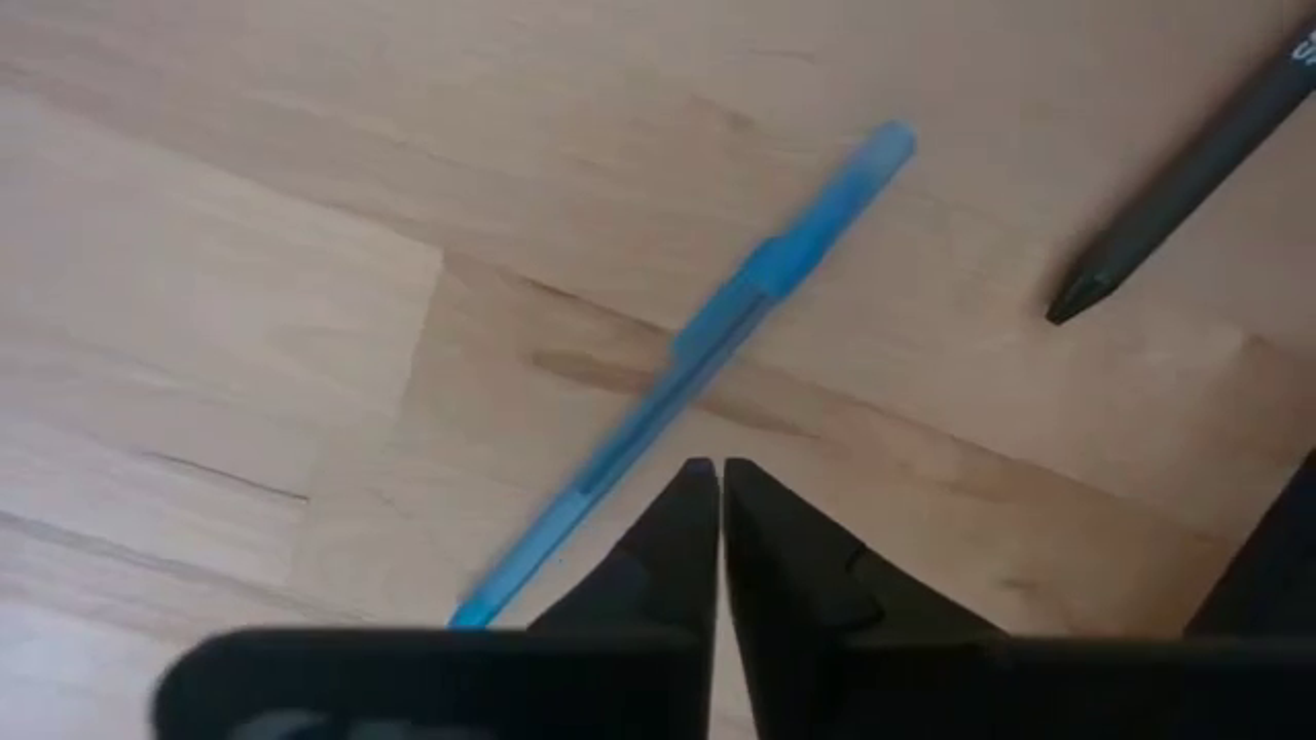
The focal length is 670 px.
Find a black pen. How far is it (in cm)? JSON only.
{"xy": [1193, 175], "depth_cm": 13.0}
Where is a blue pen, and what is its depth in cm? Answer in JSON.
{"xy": [689, 371], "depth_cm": 14.7}
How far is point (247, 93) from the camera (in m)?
0.128
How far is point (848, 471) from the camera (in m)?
0.156
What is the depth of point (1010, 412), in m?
0.152
